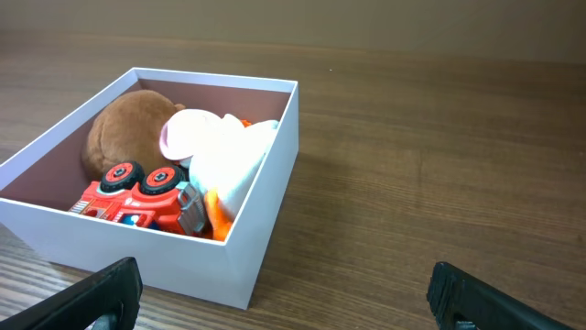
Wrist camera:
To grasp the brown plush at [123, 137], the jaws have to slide left.
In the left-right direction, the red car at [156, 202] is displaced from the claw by four inches to the left.
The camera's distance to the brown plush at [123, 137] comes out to ten inches.
